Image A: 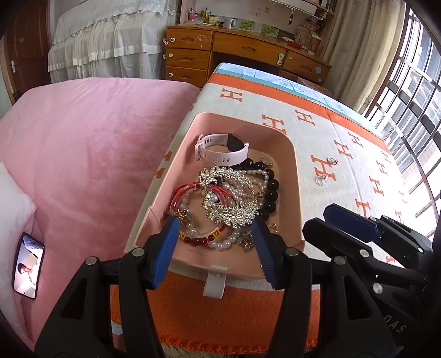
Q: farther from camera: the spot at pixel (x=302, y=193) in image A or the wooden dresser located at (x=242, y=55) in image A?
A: wooden dresser located at (x=242, y=55) in image A
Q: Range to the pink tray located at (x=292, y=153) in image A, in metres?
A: 0.190
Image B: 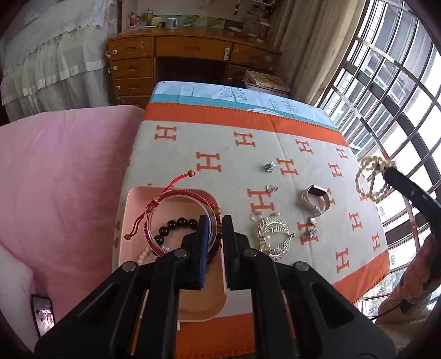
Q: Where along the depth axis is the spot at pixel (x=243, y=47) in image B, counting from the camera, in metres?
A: 0.874
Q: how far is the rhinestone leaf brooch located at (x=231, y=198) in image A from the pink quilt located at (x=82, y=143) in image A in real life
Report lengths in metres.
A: 0.459
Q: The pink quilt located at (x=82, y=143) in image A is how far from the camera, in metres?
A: 0.371
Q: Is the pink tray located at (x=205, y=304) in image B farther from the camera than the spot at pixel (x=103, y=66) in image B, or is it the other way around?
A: spot at pixel (x=103, y=66) in image B
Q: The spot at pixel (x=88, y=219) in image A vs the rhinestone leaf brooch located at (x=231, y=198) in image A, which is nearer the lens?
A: rhinestone leaf brooch located at (x=231, y=198) in image A
